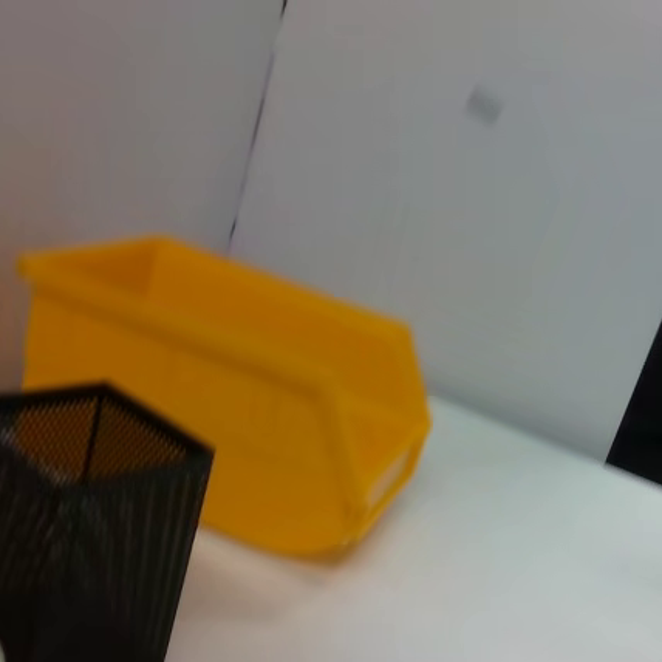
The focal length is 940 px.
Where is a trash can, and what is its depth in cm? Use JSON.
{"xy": [234, 409], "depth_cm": 49.4}
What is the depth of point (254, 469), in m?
0.503
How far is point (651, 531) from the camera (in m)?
0.708
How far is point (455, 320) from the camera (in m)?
0.859
